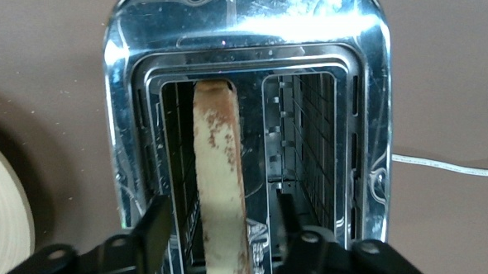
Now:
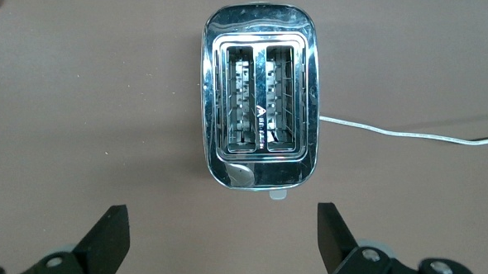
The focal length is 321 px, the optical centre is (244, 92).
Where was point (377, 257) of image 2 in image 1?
on the gripper
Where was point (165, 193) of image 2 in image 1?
hidden
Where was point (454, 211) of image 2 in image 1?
out of view
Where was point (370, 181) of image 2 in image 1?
[433, 243]
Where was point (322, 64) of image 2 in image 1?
hidden
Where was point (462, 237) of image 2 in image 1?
out of view
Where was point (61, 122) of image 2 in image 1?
out of view
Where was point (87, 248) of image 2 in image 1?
on the gripper
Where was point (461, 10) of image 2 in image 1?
out of view
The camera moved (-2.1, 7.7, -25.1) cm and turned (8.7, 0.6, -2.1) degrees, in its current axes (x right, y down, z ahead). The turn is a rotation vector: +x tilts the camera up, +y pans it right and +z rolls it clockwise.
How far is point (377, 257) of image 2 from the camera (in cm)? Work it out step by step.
Match in image 1: it moves with the camera, so can't triangulate
Depth by eye ≈ 10.2 cm
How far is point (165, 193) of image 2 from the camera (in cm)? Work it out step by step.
Match in image 1: hidden, so can't triangulate
Depth by eye ≈ 60.3 cm
